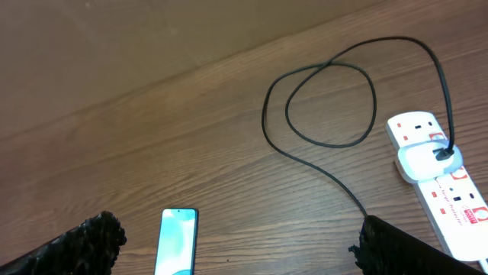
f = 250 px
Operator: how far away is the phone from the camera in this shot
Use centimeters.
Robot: 44.1 cm
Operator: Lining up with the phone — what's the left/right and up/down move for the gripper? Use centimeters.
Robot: left: 11.8 cm, down: 28.7 cm
